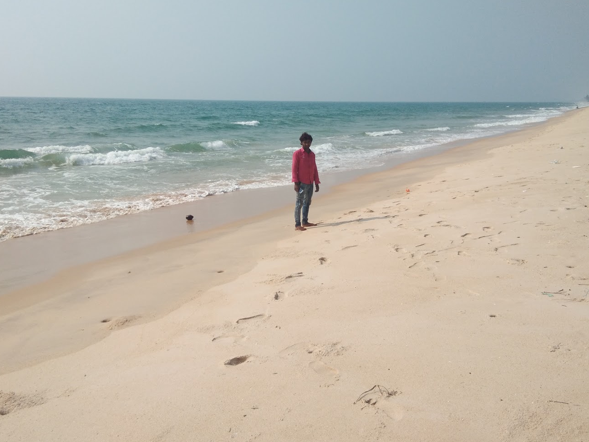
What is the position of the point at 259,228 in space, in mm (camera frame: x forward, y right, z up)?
(7278, -610, -132)

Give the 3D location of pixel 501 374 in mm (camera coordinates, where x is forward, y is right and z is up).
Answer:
(2455, 1224, -903)

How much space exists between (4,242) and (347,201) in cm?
634

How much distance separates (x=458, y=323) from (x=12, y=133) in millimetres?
29387

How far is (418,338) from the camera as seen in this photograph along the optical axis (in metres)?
2.91

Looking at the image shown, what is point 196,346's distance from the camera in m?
3.18

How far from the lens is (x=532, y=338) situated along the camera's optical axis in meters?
2.77

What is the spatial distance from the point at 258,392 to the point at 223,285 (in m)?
2.21

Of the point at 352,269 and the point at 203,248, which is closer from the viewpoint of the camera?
the point at 352,269

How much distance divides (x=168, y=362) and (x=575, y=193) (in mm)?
6156

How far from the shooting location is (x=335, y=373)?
2636 millimetres

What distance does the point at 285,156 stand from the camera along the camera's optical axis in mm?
17726

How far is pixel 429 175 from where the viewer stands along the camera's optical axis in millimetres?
11312

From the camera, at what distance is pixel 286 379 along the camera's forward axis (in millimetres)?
2624

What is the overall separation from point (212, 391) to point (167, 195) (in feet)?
27.5

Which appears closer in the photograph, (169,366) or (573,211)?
(169,366)

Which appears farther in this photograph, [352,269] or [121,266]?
[121,266]

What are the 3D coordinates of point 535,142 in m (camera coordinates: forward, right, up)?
(14.70, 8.67, 2.81)

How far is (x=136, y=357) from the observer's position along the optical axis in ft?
10.4

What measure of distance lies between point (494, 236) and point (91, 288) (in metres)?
4.76

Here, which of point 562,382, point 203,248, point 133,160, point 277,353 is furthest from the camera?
point 133,160

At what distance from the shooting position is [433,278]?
12.8ft

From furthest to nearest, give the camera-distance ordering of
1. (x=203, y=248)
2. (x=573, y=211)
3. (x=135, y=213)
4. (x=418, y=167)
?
1. (x=418, y=167)
2. (x=135, y=213)
3. (x=203, y=248)
4. (x=573, y=211)
